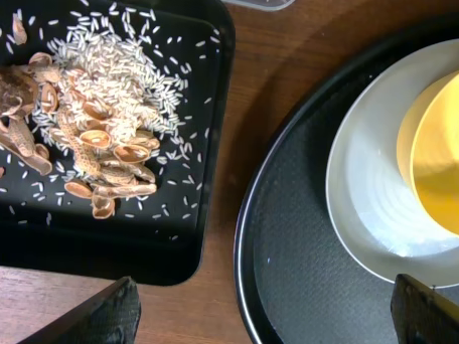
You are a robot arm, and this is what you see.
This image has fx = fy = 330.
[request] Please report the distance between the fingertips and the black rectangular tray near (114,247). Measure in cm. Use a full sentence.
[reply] The gap between the jaw tips and the black rectangular tray near (114,247) is about 19.6 cm.
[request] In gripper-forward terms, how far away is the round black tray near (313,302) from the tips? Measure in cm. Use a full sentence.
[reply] Measured along the approach axis, the fingertips are short of the round black tray near (313,302) by 13.6 cm.
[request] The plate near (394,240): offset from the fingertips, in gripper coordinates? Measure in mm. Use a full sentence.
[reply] Measured from the fingertips in gripper coordinates, the plate near (394,240) lies 103 mm to the right, 91 mm down and 147 mm forward.
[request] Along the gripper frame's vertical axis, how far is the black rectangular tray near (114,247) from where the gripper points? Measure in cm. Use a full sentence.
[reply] The TCP, moving up or down in gripper coordinates to center on the black rectangular tray near (114,247), needs to go 8.6 cm down.
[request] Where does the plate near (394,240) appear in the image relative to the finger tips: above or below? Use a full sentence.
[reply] The plate near (394,240) appears above the finger tips in the image.
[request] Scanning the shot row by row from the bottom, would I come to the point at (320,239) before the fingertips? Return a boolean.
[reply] False.
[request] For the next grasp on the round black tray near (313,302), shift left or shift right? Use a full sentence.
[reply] In this image, the round black tray near (313,302) sits on the gripper's right.
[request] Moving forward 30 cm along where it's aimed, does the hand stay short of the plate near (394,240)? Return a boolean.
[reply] False
